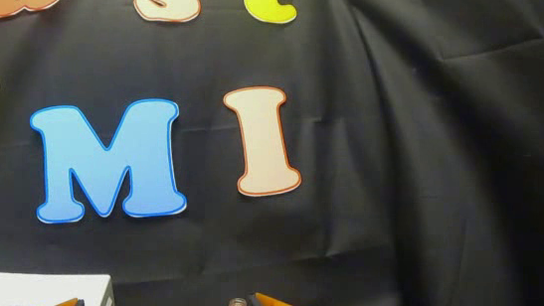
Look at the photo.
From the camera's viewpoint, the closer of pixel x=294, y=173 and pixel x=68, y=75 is pixel x=68, y=75.
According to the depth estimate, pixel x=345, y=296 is 0.82 metres from the camera.
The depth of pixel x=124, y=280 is 0.62 metres.
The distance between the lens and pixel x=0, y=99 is 0.55 metres.
